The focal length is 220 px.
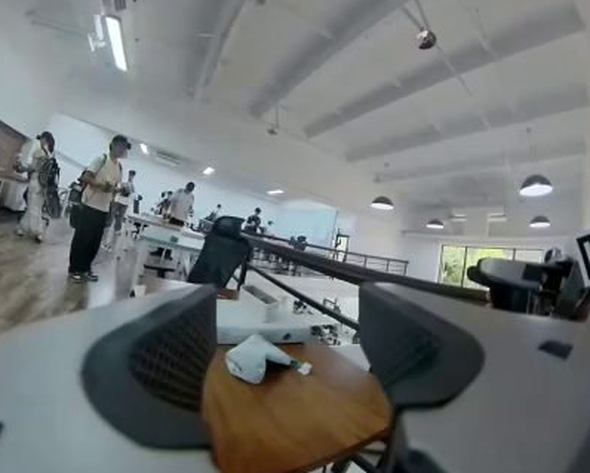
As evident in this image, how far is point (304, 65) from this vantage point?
2.650 m

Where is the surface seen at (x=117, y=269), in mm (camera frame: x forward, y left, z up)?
(2781, 2512, -608)

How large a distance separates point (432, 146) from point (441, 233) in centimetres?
264.0

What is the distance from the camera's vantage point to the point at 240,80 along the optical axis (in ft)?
10.266

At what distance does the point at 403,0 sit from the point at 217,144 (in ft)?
12.721

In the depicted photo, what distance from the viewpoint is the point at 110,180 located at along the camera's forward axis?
74.24 inches

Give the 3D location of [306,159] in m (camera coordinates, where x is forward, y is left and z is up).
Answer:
(5.040, -0.272, 1.813)

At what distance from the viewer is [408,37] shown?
183.3cm

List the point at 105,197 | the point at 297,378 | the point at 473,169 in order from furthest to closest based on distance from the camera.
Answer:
the point at 473,169
the point at 105,197
the point at 297,378

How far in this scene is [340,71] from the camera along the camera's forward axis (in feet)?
8.849

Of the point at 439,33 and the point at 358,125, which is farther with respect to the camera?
the point at 358,125

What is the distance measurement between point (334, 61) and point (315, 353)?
3.085 m

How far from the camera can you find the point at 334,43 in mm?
2110

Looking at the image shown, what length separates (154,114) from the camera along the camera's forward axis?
128.75 inches

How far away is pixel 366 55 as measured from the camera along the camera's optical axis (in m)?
2.276

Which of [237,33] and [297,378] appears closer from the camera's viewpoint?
[297,378]

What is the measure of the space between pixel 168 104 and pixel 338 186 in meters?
4.383

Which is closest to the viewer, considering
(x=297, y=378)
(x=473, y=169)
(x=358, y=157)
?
(x=297, y=378)

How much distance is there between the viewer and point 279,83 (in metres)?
3.155

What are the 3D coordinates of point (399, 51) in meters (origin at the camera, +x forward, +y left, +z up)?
(2.085, -1.429, 2.326)

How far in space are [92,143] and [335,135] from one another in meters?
5.219

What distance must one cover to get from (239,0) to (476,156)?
5.199 meters

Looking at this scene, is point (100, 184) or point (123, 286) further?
point (123, 286)
